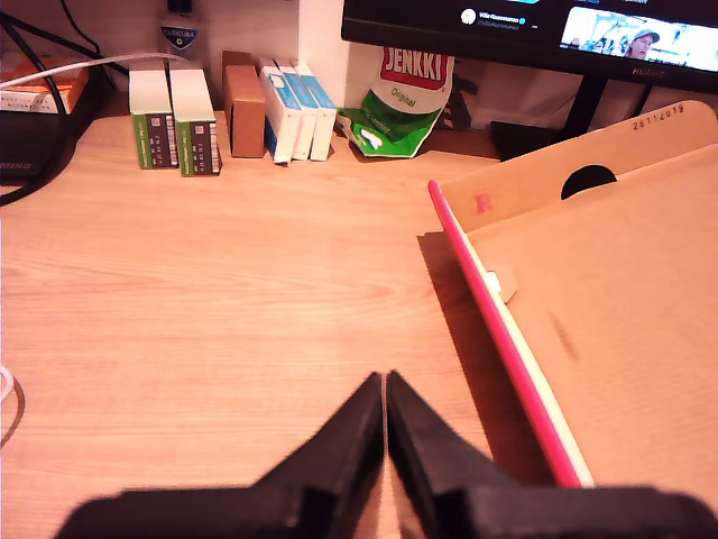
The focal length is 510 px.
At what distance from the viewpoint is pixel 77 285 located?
317 mm

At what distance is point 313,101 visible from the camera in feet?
1.574

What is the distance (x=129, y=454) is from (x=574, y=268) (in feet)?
0.889

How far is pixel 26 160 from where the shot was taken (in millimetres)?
397

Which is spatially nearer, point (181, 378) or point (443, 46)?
point (181, 378)

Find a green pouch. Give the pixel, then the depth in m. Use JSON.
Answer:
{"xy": [398, 101], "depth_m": 0.561}

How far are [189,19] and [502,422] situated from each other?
50.7cm

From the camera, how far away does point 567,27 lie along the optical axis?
0.442 meters

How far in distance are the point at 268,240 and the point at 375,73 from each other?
0.312 meters

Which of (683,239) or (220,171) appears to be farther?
(220,171)

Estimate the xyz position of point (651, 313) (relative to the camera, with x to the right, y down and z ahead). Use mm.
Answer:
(156, 19, 284)

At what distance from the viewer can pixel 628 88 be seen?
2.020 feet

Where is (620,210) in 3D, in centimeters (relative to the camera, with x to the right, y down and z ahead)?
(17.0, -4.7, 34.9)

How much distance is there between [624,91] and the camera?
0.618 meters

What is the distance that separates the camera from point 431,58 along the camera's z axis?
0.522m

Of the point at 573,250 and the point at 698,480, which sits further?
the point at 573,250

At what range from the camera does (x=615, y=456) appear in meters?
0.236

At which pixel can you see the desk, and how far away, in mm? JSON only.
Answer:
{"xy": [226, 304], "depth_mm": 322}

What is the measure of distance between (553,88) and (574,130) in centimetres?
6.1
